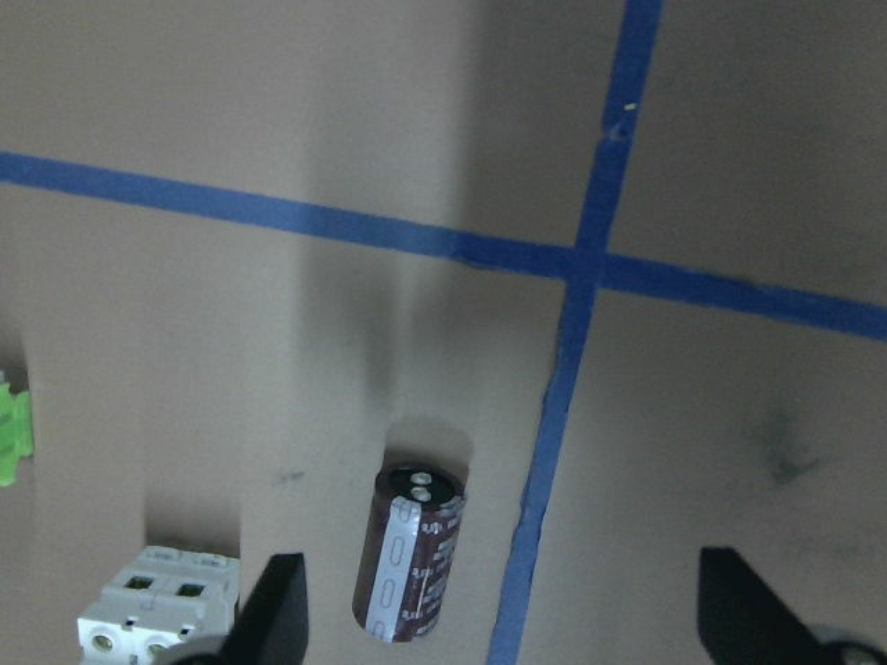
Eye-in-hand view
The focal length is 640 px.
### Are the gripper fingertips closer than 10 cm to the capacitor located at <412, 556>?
yes

